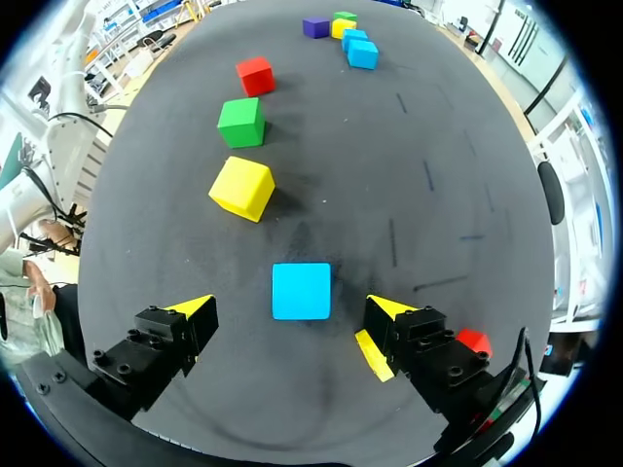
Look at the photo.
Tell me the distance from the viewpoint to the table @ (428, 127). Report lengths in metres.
0.160
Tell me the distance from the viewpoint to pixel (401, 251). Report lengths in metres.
0.133
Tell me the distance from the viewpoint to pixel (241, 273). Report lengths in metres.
0.135
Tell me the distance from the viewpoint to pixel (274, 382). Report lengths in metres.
0.115
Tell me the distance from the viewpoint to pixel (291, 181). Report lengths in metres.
0.150
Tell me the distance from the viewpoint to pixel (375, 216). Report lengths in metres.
0.140
